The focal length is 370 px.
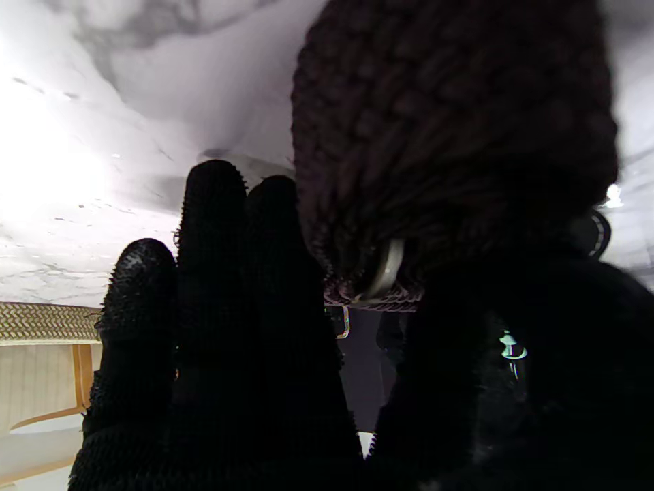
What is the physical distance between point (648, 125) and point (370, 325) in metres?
0.353

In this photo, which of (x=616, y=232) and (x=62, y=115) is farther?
(x=616, y=232)

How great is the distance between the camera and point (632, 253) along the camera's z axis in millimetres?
284

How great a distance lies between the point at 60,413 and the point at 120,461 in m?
0.515

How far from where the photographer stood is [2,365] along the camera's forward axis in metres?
0.421

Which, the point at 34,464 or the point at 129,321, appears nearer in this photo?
the point at 129,321

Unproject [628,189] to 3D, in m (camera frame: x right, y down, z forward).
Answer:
(0.116, -0.021, 0.151)

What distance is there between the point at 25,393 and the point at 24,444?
2.37 inches

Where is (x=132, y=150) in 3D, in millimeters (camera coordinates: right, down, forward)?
(-50, -24, 91)

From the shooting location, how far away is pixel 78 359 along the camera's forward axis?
0.501 metres

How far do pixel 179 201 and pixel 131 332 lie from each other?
48mm

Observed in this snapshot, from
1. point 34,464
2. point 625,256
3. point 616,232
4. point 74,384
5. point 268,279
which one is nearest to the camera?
point 268,279

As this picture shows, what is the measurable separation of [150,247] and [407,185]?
0.072 meters

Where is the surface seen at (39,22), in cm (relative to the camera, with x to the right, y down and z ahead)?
(-4.5, -3.5, 5.4)

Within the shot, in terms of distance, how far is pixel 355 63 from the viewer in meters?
0.064

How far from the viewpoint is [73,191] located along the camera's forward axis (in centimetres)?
10.9

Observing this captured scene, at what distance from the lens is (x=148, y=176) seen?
105 millimetres

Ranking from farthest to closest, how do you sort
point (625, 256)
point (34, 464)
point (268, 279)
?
point (34, 464)
point (625, 256)
point (268, 279)

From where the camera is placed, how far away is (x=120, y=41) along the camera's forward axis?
60mm

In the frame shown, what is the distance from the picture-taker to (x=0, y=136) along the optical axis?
0.079m

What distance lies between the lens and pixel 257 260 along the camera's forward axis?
84mm

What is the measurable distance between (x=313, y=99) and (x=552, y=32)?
0.126ft

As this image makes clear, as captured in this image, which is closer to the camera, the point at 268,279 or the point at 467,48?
the point at 467,48
